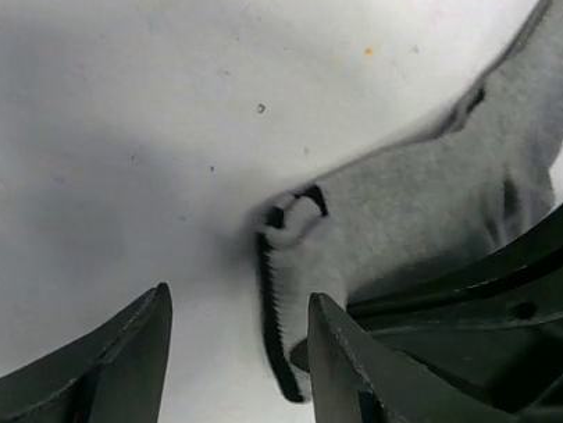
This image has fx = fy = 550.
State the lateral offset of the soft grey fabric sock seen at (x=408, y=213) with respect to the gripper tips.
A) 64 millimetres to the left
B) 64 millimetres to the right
B)
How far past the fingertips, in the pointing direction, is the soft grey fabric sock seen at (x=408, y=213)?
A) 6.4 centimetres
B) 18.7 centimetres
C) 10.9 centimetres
A)
